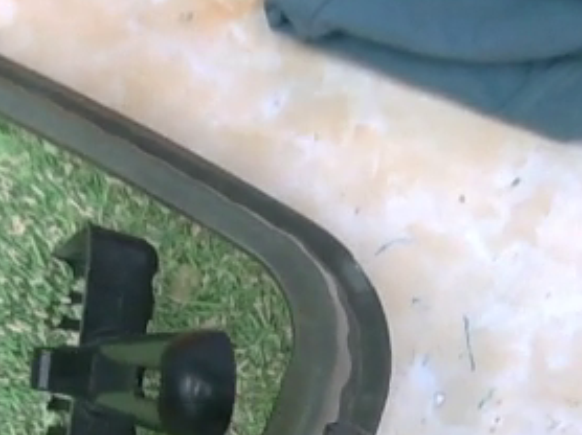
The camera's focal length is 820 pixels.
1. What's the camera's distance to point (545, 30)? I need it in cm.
37.3 cm
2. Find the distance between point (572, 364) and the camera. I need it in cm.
37.5 cm
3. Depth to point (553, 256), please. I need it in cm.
39.0 cm
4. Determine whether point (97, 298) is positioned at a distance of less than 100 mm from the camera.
no
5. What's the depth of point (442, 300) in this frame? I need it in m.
0.382 m
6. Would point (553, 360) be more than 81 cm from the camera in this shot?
no
